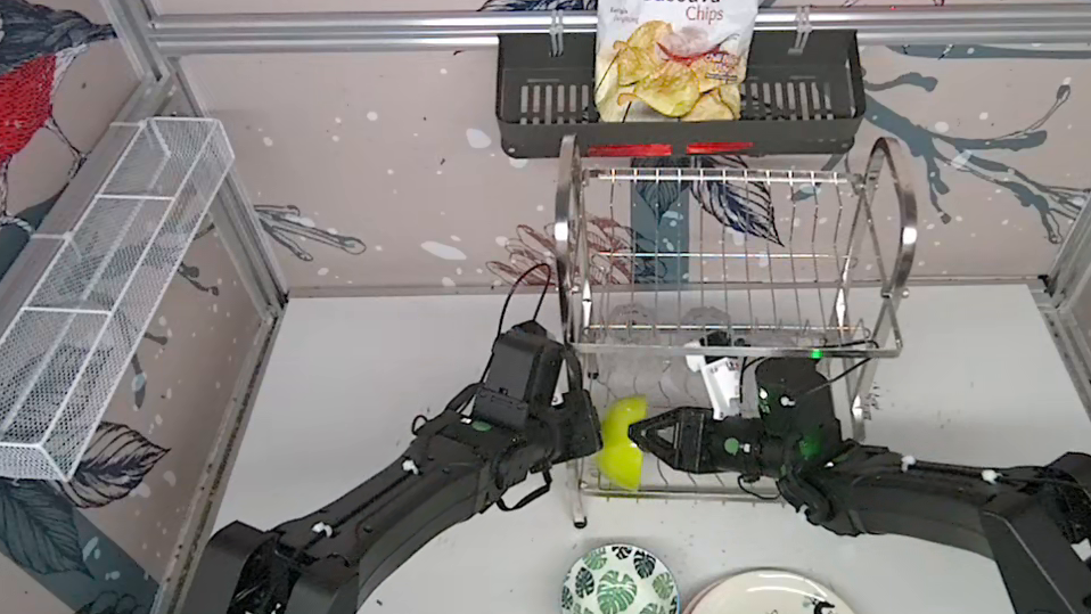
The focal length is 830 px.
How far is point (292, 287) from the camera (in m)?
1.27
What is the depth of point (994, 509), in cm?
54.2
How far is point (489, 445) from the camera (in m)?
0.66
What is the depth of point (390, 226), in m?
1.19
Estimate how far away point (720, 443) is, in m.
0.83
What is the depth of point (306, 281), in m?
1.26
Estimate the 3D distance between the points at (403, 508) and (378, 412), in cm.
57.6
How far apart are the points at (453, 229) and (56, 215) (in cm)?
50.7
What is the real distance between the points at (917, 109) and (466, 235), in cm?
64.4
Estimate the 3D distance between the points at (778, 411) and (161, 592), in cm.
76.3
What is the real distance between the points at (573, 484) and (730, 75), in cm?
47.8
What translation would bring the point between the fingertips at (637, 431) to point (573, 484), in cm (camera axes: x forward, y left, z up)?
1.6, 7.1, -6.1
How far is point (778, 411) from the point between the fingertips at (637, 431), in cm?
19.6
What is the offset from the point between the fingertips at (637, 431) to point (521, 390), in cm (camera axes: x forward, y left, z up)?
-20.0, 10.3, 5.3
